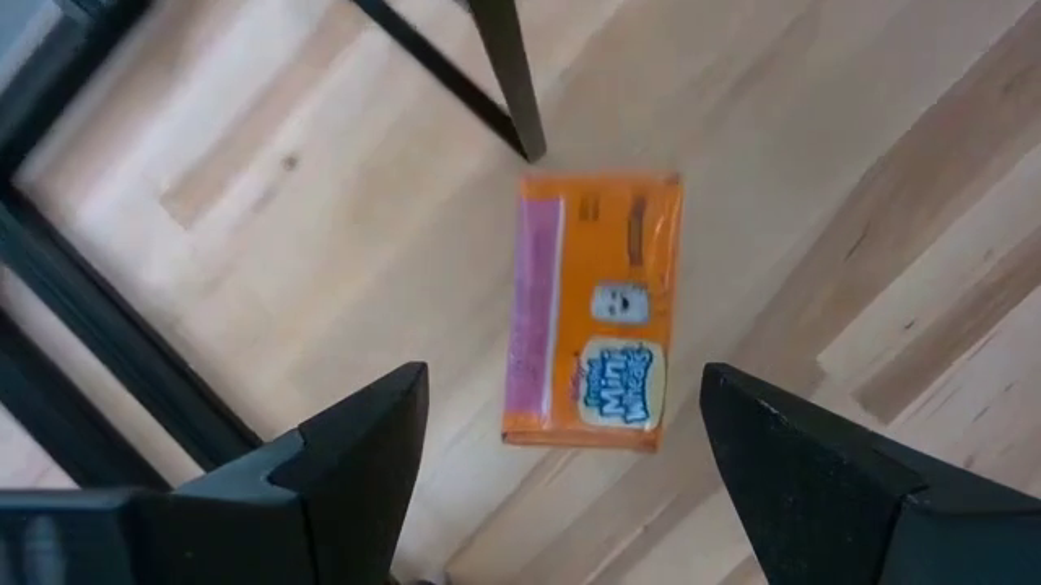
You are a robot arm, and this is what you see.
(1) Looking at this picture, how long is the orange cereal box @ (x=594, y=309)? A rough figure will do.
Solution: 7 cm.
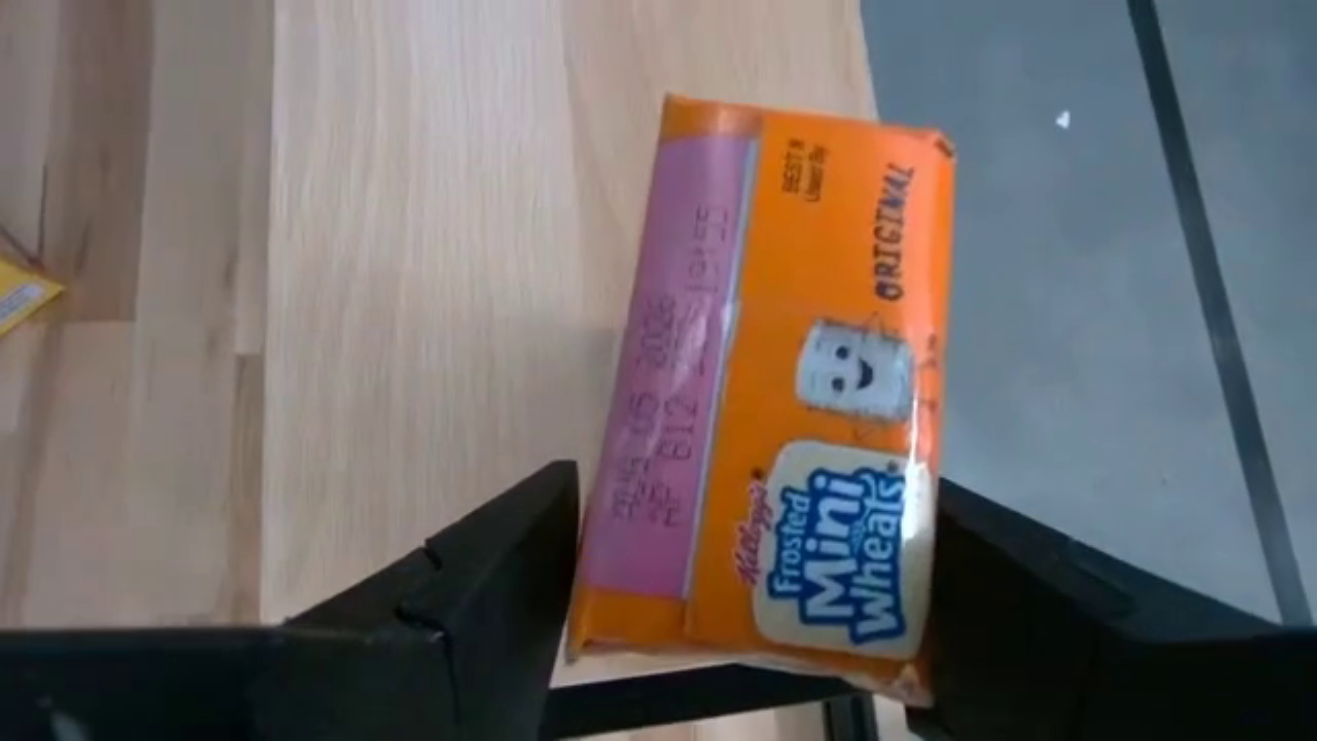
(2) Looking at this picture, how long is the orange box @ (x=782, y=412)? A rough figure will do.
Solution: 7 cm.
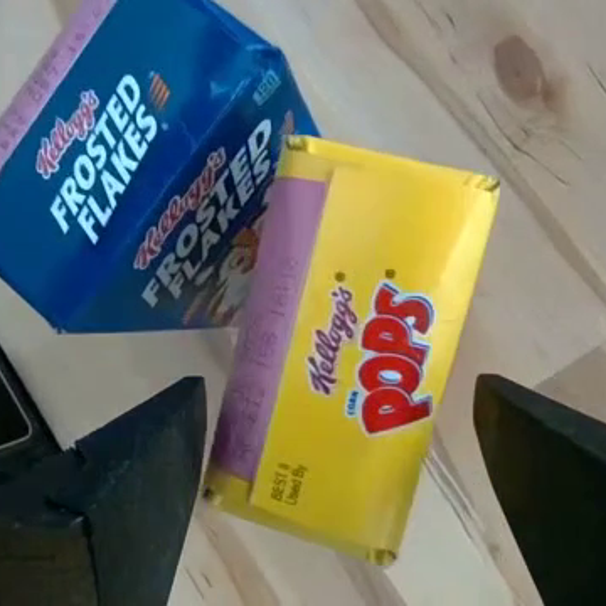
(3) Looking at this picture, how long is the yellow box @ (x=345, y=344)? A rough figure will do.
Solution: 7 cm.
